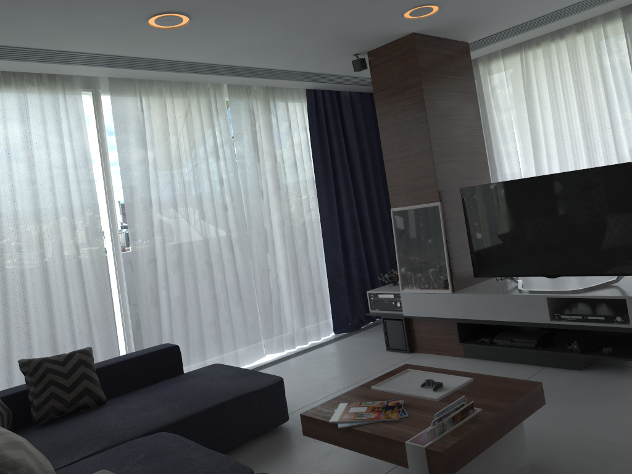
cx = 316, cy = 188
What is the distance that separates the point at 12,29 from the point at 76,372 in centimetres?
202

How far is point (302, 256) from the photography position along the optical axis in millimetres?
5429

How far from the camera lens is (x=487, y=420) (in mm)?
2187

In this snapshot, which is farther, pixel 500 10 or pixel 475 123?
pixel 475 123

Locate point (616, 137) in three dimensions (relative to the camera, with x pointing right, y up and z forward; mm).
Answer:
(2542, 426, 4605)

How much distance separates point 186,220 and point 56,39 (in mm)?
1809

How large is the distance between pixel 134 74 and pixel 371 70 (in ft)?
6.36

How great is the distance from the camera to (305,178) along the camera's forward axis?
5.56m

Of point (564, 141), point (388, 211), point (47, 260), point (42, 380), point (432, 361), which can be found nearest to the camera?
point (42, 380)

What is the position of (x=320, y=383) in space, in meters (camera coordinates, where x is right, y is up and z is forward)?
(0.03, -1.46, 4.06)

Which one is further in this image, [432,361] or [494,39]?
[494,39]

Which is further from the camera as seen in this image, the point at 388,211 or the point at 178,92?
the point at 388,211

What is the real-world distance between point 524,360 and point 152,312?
280 centimetres

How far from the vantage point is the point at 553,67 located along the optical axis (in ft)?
16.4

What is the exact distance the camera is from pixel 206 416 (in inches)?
116

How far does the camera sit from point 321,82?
5.46m

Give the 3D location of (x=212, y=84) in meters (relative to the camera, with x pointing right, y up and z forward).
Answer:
(-0.94, 0.94, 4.94)

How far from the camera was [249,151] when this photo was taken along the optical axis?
17.0ft

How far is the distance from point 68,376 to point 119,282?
118cm

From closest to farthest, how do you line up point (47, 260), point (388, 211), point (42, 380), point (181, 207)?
point (42, 380) < point (47, 260) < point (181, 207) < point (388, 211)

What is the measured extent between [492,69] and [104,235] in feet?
12.9

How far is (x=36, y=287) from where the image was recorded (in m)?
3.86

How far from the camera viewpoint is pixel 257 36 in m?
3.83
